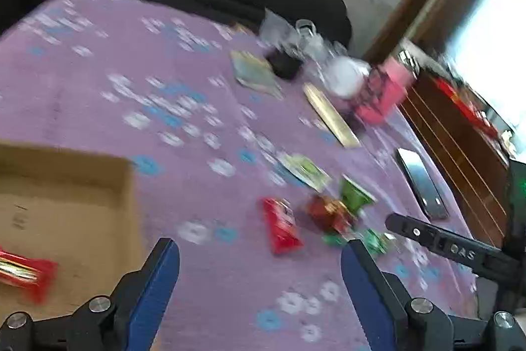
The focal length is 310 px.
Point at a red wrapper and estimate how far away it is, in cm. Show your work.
Position in the image: (279, 218)
Opposite edges: (271, 198), (289, 251)
Size in pixels = sqrt((289 - 271)**2 + (251 - 198)**2) = 56 px
Actual size ~ 6.0 cm
Depth = focal length * actual size / size in pixels = 310 * 6.0 / 56 = 33.2 cm
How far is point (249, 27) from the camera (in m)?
1.344
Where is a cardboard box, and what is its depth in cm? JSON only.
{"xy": [66, 207], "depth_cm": 22.1}
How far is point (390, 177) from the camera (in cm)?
50.1
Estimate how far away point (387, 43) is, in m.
1.599
